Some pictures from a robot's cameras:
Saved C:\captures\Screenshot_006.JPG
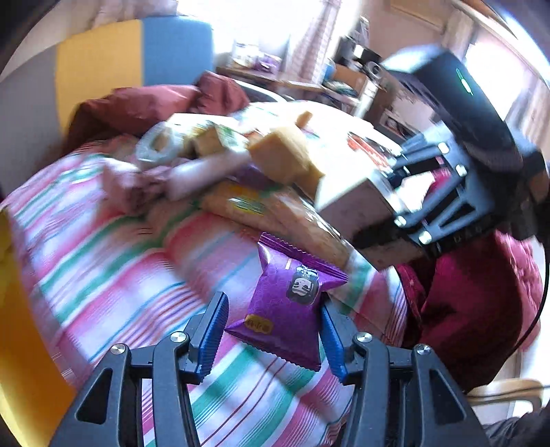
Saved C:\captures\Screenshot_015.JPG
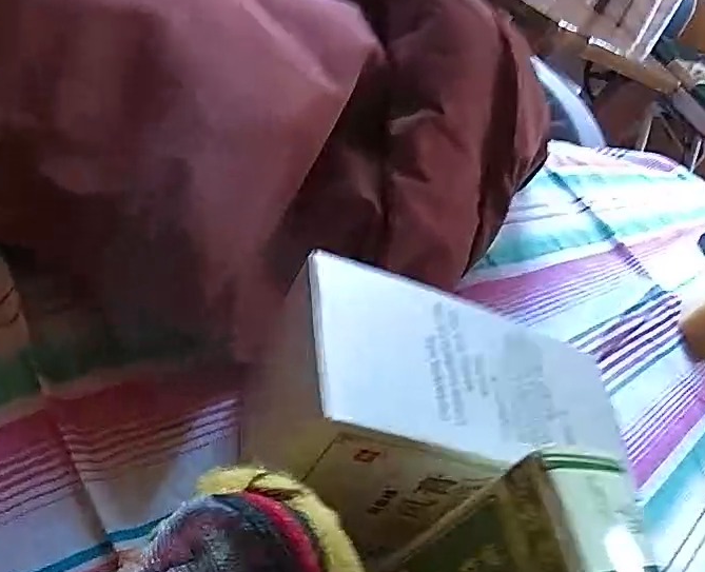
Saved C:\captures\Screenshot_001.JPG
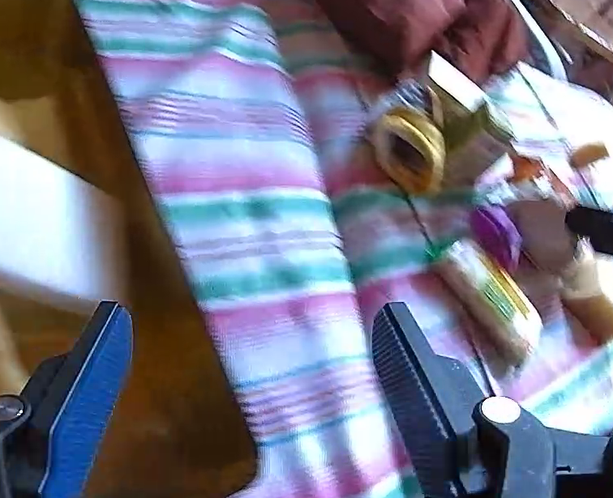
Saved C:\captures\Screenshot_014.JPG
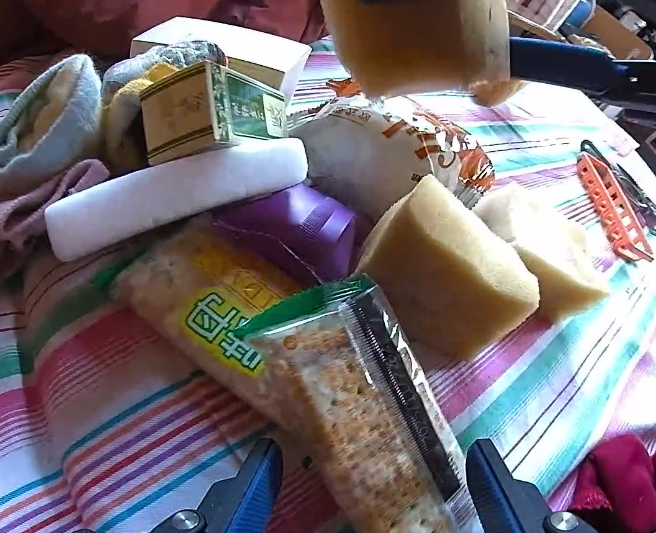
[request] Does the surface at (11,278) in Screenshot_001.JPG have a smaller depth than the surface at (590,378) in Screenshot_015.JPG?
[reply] yep
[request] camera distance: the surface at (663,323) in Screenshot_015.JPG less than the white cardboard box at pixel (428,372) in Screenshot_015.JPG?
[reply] nope
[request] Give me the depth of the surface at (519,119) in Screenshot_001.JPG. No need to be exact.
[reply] 53 cm
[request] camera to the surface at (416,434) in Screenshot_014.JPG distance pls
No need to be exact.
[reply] 11 cm
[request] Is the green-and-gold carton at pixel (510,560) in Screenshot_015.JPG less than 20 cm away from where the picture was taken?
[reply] yep
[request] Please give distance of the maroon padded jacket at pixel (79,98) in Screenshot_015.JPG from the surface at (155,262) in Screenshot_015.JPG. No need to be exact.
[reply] 5 cm
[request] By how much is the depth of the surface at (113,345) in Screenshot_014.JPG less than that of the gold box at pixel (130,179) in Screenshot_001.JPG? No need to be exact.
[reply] 7 cm
